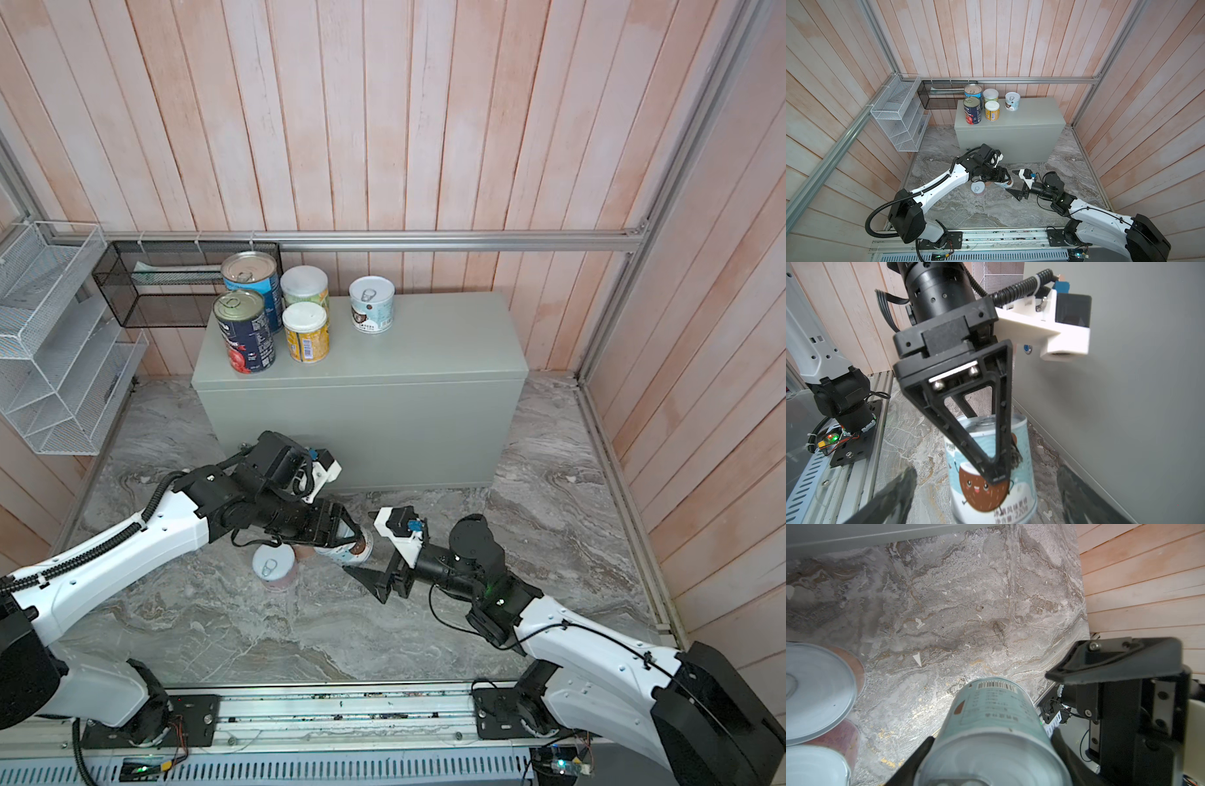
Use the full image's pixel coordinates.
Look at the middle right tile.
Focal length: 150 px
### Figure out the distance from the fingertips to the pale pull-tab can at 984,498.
1.6 centimeters in a straight line.

